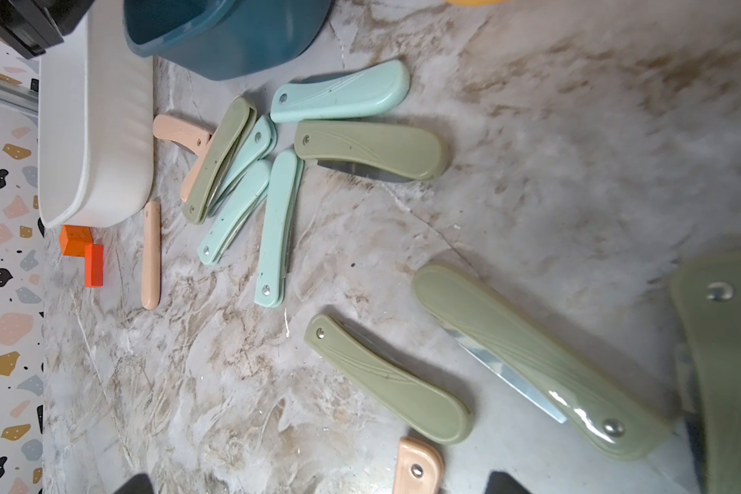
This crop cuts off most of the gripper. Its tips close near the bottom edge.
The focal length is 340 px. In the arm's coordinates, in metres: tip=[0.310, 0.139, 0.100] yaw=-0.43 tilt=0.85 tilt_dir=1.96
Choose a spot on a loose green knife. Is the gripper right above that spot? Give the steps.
Loose green knife: pixel (389, 387)
Spot straight below the gripper: (432, 429)
Offset right in the image ≈ -0.021 m
Offset up in the image ≈ 0.015 m
Image right, in the arm's axes = (cos(yaw), sin(yaw)) = (cos(-0.43), sin(-0.43)) = (0.909, -0.417)
Image up, in the arm's axes = (-sin(yaw), cos(yaw)) = (0.417, 0.909)
Move = offset right × image right + offset up × image up = -0.021 × (0.909, -0.417) + 0.015 × (0.417, 0.909) = (-0.013, 0.022) m
Goal = tip + move = (0.310, 0.139) + (-0.013, 0.022) = (0.297, 0.161) m
Length of the move = √((-0.013)² + 0.022²) = 0.026 m
Lined up (within 0.02 m)? 0.026 ≥ 0.02, so no
